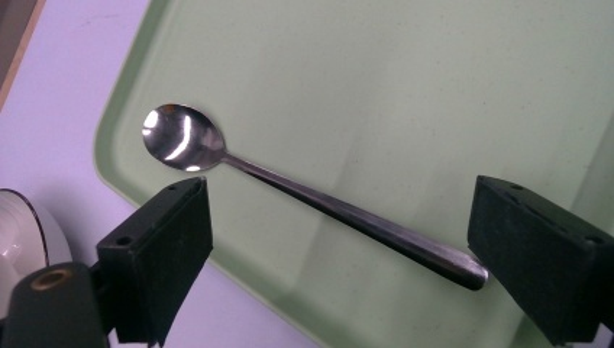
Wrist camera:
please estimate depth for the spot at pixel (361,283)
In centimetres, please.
The camera is separated from the spot at pixel (361,283) by 12.7 centimetres.
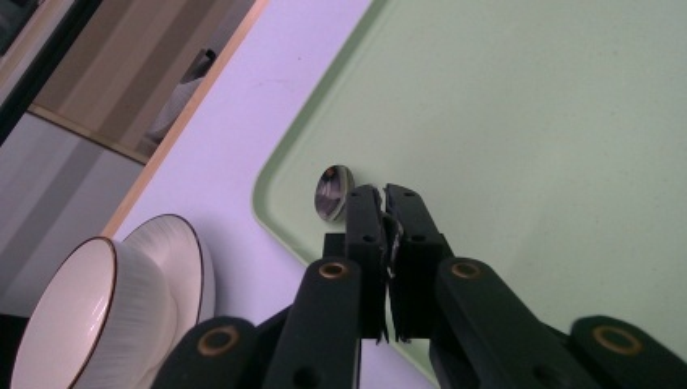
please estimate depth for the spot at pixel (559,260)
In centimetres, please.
The camera is separated from the spot at pixel (559,260) by 14.3 centimetres.
